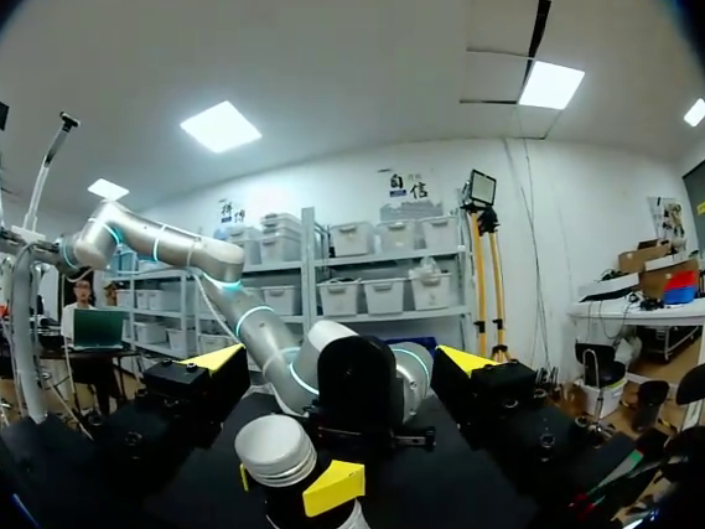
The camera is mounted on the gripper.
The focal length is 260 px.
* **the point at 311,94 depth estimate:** 1.73 metres
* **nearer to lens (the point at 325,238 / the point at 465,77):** the point at 465,77
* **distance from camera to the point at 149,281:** 2.36 metres
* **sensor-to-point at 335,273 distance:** 2.23 metres
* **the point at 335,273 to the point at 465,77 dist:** 1.98 metres
